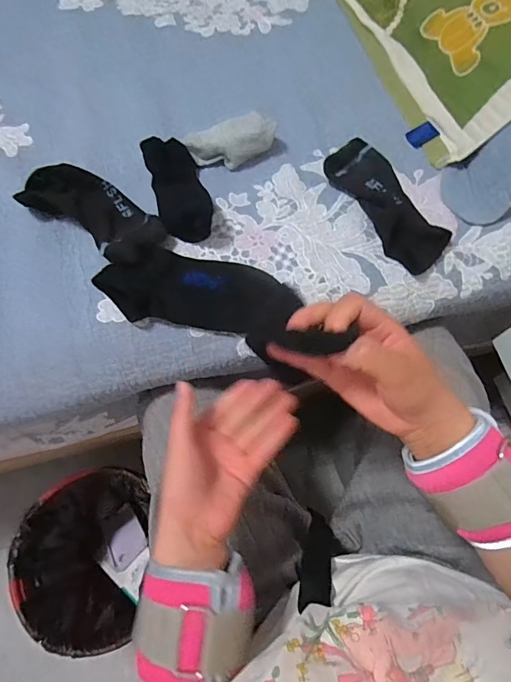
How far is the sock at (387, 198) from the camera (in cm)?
50.7
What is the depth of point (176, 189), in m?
0.495
